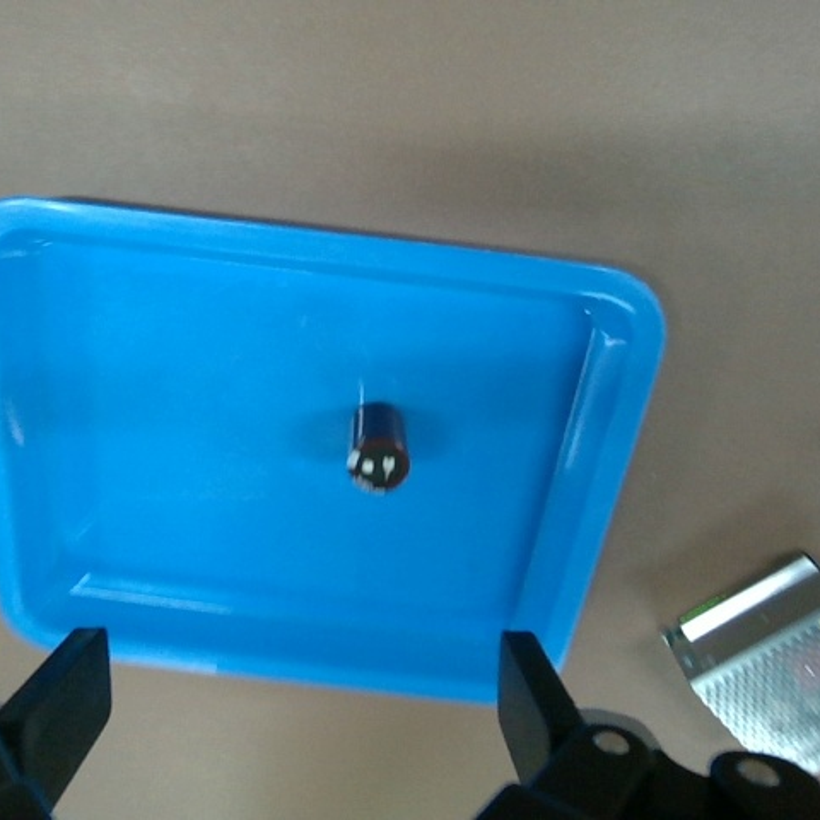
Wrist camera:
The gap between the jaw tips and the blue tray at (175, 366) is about 22 cm.
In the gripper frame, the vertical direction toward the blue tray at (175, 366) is up.
